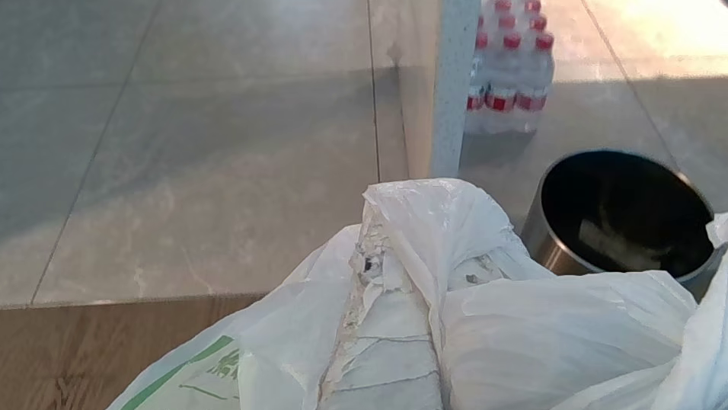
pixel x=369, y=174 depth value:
1002 mm.
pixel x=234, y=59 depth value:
1270 mm.
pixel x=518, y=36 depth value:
940 mm.
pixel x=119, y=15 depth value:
1427 mm.
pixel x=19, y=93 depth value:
1214 mm.
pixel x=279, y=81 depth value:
1208 mm.
